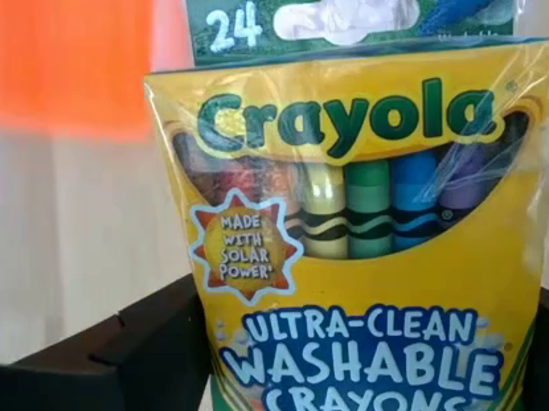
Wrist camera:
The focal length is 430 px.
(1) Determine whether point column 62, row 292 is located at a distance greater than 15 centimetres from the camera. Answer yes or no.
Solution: Yes
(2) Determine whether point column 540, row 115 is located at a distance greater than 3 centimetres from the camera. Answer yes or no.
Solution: Yes
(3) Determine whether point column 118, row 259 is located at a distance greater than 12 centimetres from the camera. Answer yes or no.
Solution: Yes
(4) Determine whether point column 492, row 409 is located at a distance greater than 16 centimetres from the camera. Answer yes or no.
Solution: No
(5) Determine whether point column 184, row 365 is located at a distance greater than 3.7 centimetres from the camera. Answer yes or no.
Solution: Yes
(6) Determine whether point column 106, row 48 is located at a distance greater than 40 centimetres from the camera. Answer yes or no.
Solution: No
